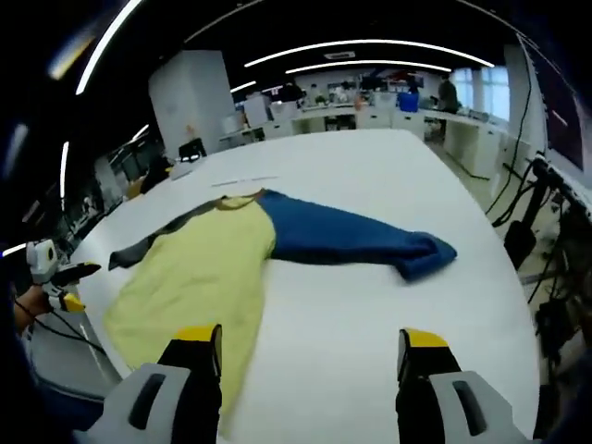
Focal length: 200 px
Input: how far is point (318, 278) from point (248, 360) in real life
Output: Estimated: 12.7cm.
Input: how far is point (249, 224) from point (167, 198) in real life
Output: Estimated: 59.7cm.
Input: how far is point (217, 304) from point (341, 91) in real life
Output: Estimated: 586.2cm.
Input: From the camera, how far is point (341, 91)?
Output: Roughly 421.9cm.
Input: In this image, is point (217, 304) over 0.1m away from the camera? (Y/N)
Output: Y.
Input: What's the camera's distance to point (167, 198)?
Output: Close to 67.5cm.
